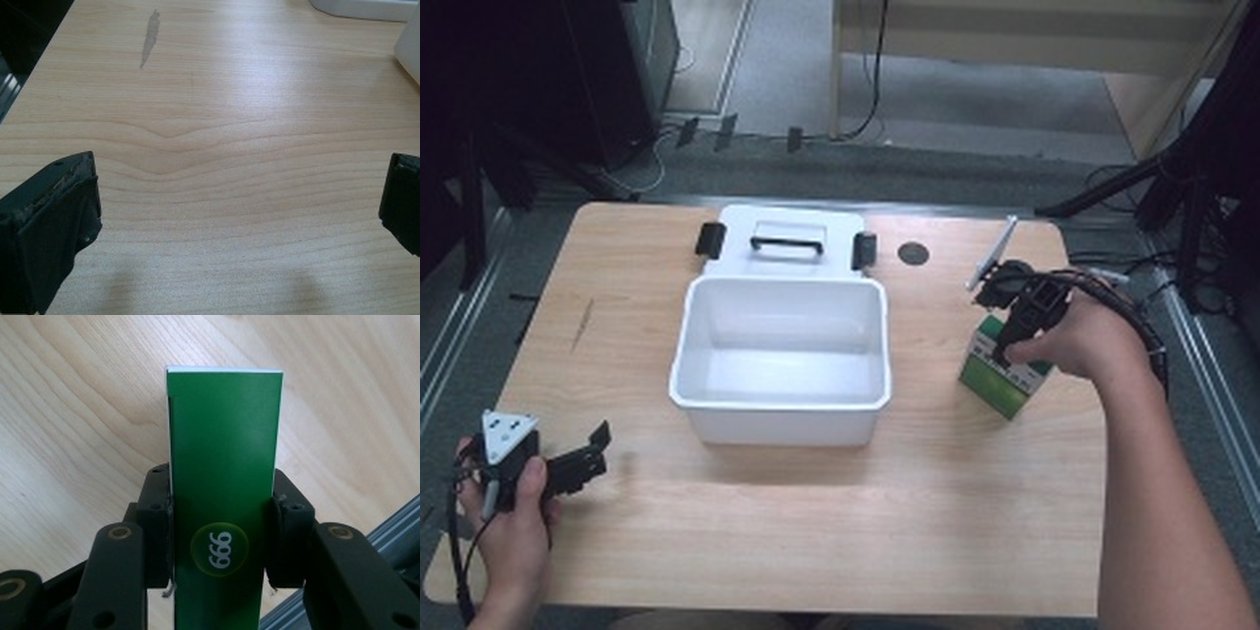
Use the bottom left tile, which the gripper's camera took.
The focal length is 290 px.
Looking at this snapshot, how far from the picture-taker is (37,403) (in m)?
0.191

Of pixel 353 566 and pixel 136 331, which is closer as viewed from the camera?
pixel 353 566

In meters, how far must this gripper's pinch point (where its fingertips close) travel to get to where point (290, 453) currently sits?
0.138

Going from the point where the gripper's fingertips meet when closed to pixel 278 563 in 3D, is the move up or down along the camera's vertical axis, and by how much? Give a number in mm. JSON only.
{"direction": "down", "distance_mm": 20}

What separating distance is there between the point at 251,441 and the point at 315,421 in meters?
0.167

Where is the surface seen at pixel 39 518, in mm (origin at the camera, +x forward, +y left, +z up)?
(210, 131, -36)

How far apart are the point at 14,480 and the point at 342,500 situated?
0.864 ft

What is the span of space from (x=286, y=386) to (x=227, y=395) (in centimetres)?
15.7

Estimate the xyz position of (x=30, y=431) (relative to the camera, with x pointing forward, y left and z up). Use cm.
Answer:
(19.4, 12.8, 3.0)

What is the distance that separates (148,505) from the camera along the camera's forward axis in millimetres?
80

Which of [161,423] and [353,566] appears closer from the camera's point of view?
[353,566]

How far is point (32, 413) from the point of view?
0.629 feet

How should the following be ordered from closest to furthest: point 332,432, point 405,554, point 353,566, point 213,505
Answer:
1. point 353,566
2. point 213,505
3. point 332,432
4. point 405,554

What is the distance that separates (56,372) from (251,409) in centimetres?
16.8

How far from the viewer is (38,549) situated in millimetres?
215

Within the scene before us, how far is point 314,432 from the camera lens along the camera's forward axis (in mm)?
233

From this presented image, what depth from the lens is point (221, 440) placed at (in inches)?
3.21

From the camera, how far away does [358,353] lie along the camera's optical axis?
22.3 centimetres

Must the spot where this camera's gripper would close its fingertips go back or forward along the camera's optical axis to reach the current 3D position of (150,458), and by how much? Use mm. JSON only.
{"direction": "forward", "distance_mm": 101}

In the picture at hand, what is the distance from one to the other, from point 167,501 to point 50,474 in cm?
16.0

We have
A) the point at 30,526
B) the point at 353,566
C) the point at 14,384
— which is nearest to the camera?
the point at 353,566

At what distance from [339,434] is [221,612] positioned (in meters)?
0.188

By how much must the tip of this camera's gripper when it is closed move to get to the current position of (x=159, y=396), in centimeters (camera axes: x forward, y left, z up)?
(9.2, 3.8, 6.1)

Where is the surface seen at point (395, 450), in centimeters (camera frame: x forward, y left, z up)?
(24.9, -15.5, 1.8)

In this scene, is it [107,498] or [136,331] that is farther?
[107,498]

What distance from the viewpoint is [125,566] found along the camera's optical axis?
0.061 meters

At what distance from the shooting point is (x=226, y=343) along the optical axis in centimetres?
20.4
